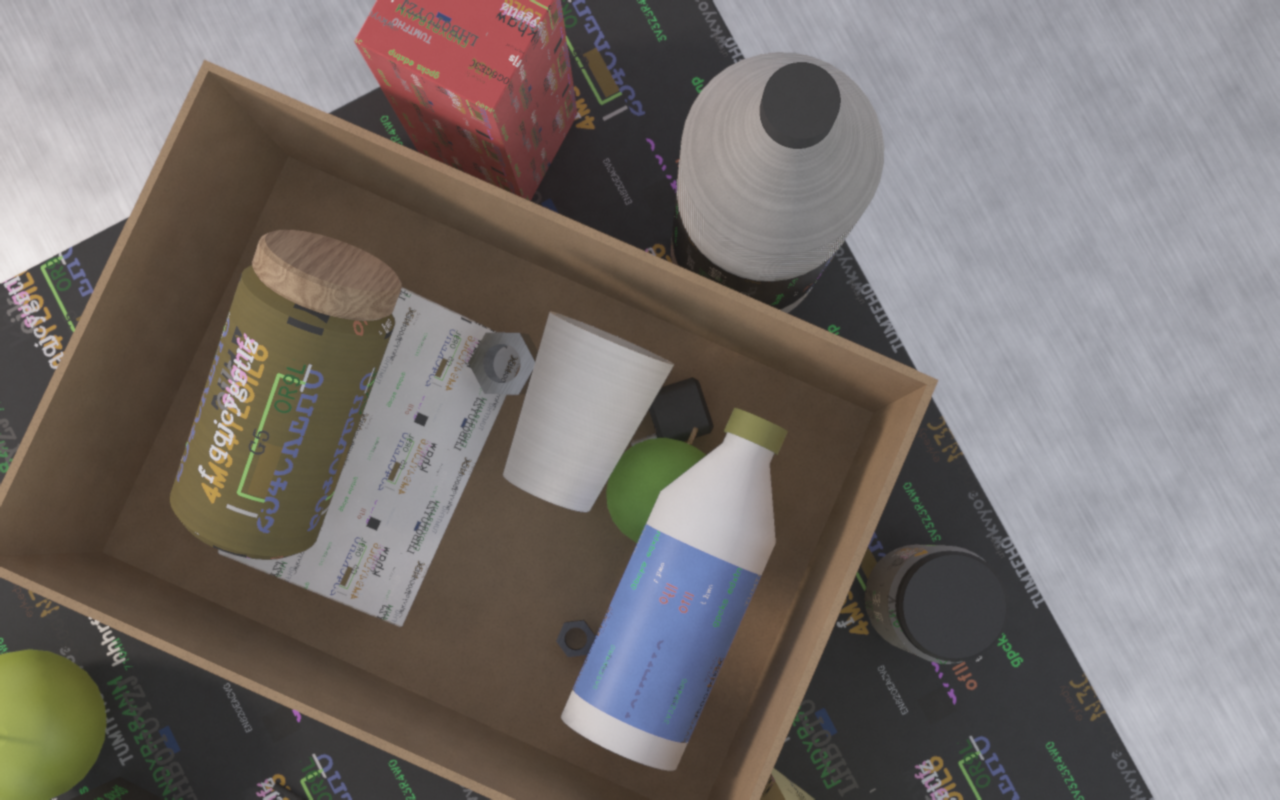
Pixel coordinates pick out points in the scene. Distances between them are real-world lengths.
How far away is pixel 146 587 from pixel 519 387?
0.232 m

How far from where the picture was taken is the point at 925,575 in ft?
2.534

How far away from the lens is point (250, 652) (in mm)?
775

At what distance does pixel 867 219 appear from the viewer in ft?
5.693

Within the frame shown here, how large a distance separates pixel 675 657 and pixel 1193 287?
1.172m

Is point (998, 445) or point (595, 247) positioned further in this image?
point (998, 445)

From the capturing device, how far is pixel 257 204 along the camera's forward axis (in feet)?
2.898

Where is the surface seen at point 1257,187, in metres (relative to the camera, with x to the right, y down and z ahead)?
(0.697, -0.240, 1.738)

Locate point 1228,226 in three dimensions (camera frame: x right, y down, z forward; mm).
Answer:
(663, -195, 1734)

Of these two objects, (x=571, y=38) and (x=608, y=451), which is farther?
(x=571, y=38)

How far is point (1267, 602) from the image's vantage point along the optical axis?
1.698 metres

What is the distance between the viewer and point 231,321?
0.704m

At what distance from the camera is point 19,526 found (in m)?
0.747

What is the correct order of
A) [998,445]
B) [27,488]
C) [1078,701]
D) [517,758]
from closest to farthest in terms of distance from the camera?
[27,488]
[517,758]
[1078,701]
[998,445]

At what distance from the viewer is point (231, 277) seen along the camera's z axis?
89.4 centimetres

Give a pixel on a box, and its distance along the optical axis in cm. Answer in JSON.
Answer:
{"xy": [476, 82], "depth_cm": 69.7}

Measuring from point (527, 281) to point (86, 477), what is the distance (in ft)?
0.868

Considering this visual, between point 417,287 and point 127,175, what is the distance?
978mm
